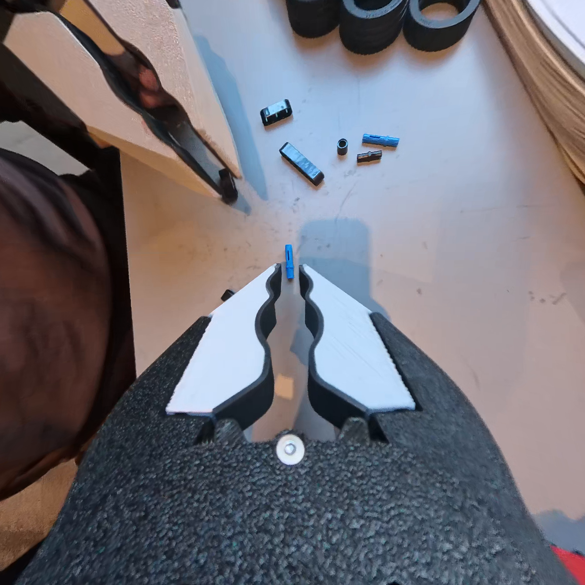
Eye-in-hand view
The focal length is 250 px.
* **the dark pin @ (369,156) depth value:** 16.5cm
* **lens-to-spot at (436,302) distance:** 15.3cm
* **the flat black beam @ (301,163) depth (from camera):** 17.1cm
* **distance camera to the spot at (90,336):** 22.8cm
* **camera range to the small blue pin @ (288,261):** 16.9cm
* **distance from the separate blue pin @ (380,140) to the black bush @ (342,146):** 2.5cm
